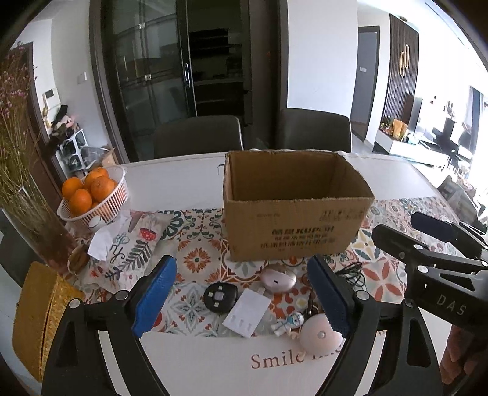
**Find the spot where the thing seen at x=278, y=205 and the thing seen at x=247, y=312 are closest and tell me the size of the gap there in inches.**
2

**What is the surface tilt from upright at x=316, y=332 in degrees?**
74

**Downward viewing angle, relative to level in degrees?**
41

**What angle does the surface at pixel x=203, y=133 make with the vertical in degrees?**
29

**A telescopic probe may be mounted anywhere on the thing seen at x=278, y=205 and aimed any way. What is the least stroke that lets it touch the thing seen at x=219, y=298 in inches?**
2

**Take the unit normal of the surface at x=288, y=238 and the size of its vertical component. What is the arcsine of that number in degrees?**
1

